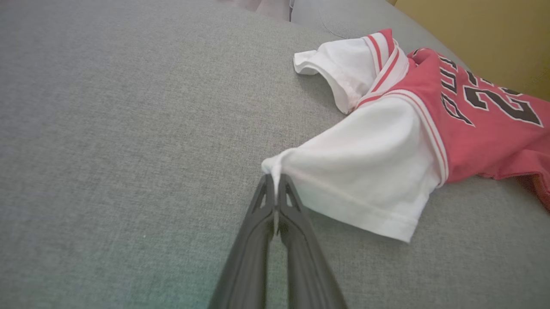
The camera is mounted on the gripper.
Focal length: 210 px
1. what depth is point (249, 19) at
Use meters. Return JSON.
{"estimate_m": 0.295}
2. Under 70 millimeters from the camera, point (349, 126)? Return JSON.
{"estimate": false}
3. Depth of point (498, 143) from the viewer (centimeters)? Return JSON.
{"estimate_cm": 18.6}
